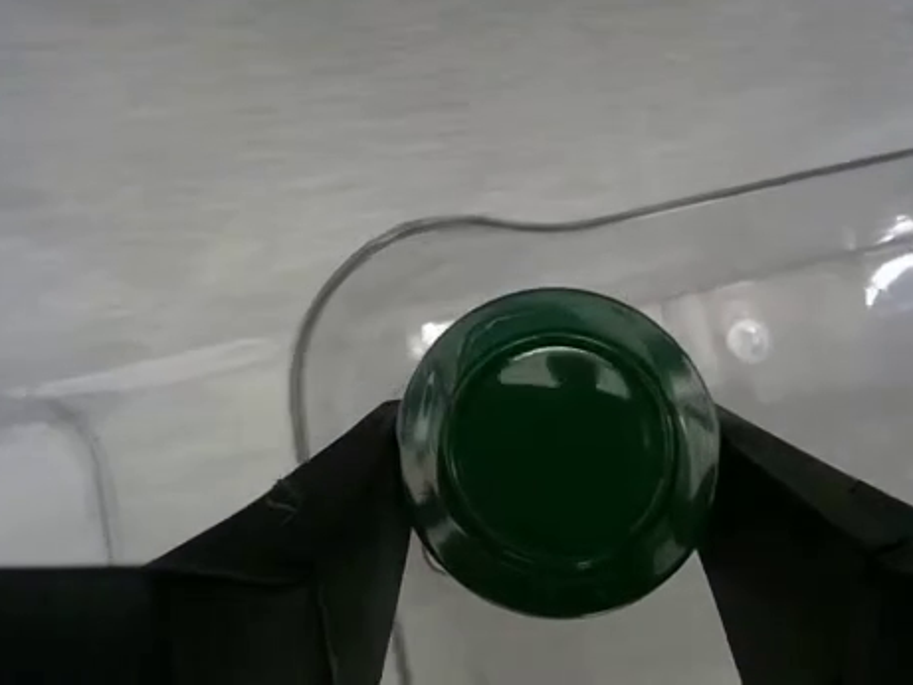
[request] Could you estimate how far the object located at [559, 448] is from the camera? (Unit: cm) Answer in JSON.
[reply] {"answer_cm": 8.2}
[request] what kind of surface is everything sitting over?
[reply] it's a plain, pale greyish-white surface.
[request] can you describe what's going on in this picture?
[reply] a black gripper is holding a shiny, round, dark green object between its two fingers. below it there's a clear plastic container with rounded corners, resting on a pale surface. the edge of what looks like another clear item shows at the left.
[request] will need to grip the object located at [559, 448], how wide is it
(Unit: cm) Answer in JSON.
[reply] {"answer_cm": 4.3}
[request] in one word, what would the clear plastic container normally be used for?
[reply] storage
